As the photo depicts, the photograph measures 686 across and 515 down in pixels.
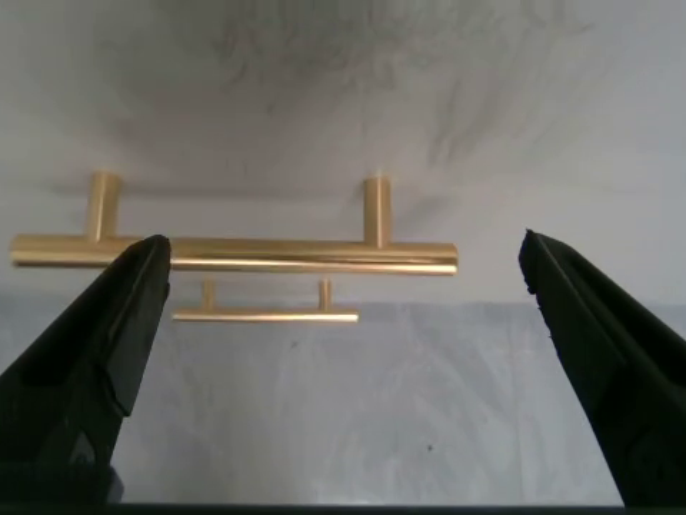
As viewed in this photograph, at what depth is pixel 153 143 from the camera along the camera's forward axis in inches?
7.30

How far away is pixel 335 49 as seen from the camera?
0.14m

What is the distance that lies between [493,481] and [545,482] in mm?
63

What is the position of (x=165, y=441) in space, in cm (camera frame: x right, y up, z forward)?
(-20.3, -21.0, 52.0)

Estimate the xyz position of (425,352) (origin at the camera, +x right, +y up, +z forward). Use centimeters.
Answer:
(9.6, -11.2, 55.8)

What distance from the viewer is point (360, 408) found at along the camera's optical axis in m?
0.55

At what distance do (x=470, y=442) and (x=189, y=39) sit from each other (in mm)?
547

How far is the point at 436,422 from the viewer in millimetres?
556

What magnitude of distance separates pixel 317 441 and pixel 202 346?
173mm

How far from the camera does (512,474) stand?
0.57 meters

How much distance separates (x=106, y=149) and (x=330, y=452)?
453 millimetres

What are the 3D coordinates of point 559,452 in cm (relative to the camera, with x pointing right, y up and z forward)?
(25.7, -23.3, 57.1)

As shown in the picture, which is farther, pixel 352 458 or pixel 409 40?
pixel 352 458

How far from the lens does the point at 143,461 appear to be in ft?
1.70

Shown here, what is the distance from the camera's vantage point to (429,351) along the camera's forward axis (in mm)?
558

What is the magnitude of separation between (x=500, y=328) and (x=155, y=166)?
471 millimetres

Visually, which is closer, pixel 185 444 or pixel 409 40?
pixel 409 40

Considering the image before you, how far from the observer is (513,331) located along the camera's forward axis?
1.870 feet

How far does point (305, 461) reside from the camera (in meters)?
0.54

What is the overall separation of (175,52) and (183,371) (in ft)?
1.49
